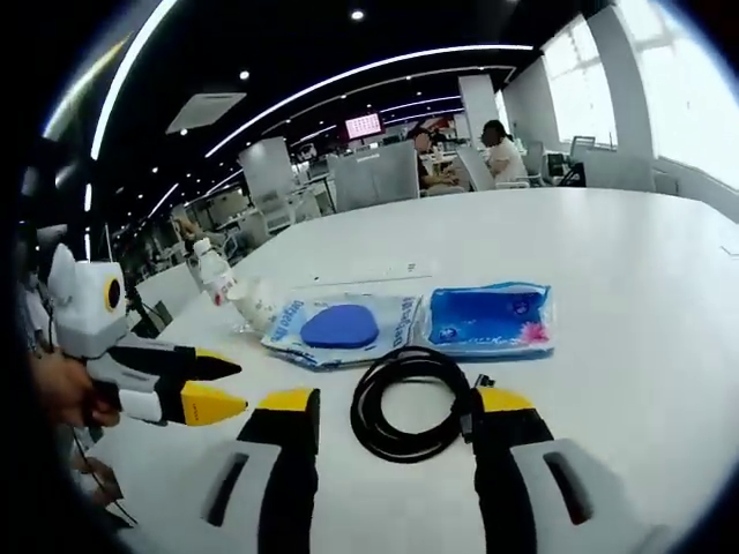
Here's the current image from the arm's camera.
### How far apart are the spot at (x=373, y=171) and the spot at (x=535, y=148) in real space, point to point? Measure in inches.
About 89.9 inches, straight-line.

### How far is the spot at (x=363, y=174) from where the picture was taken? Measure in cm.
Somewhere near 109.9 centimetres.

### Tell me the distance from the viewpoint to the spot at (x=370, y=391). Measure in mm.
I'd say 223 millimetres.

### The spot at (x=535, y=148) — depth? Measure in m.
Looks like 2.154 metres.

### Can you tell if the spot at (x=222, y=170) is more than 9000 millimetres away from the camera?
no

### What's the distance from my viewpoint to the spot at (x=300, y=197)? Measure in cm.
The spot at (x=300, y=197) sits about 332.1 centimetres away.

